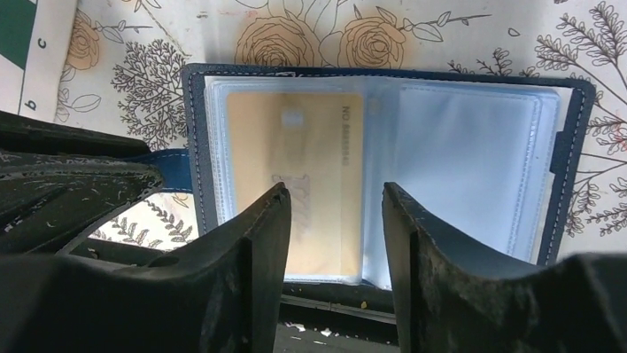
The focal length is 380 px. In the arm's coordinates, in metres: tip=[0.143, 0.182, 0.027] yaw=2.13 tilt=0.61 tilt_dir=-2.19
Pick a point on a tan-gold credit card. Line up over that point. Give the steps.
Tan-gold credit card: at (294, 130)
Spot straight below the gripper: (343, 181)
Error right in the image: about -0.019 m
Error up in the image: about 0.021 m
Image right, in the arm's axes = (cos(yaw), sin(yaw)) = (cos(2.13), sin(2.13)) = (-0.531, 0.848)
Image up, in the arm's axes = (-sin(yaw), cos(yaw)) = (-0.848, -0.531)
Move = error right * image right + error up * image up = -0.019 * (-0.531, 0.848) + 0.021 * (-0.848, -0.531) = (-0.008, -0.027) m
New position = tip + move = (0.143, 0.182) + (-0.008, -0.027) = (0.135, 0.155) m
Distance to move = sqrt((-0.008)^2 + (-0.027)^2) = 0.028 m
Lined up before moving (within 0.02 m)? 0.028 >= 0.02, so no
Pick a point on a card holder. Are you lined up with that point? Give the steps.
Card holder: at (471, 137)
Spot straight below the gripper: (343, 181)
Error right in the image: about 0.050 m
Error up in the image: about 0.021 m
Image right, in the arm's axes = (cos(yaw), sin(yaw)) = (cos(2.13), sin(2.13)) = (-0.531, 0.848)
Image up, in the arm's axes = (-sin(yaw), cos(yaw)) = (-0.848, -0.531)
Move = error right * image right + error up * image up = 0.050 * (-0.531, 0.848) + 0.021 * (-0.848, -0.531) = (-0.044, 0.031) m
New position = tip + move = (0.143, 0.182) + (-0.044, 0.031) = (0.099, 0.213) m
Distance to move = sqrt((-0.044)^2 + 0.031^2) = 0.054 m
Lined up (within 0.02 m)? 0.054 >= 0.02, so no
